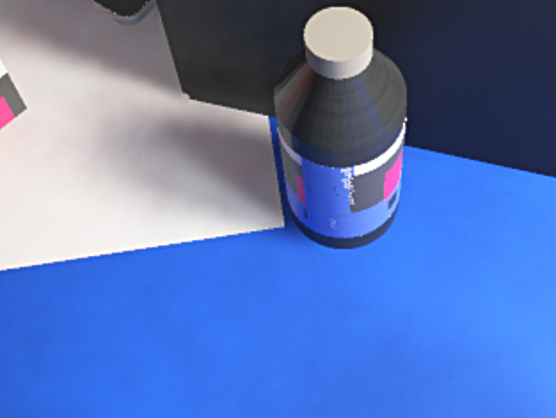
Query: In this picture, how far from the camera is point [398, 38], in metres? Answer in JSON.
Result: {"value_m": 0.462}
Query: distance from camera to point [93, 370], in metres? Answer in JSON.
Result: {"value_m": 0.501}
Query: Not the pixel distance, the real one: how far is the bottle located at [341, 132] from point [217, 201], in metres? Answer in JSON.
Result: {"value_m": 0.139}
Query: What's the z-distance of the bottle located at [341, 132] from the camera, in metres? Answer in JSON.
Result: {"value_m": 0.422}
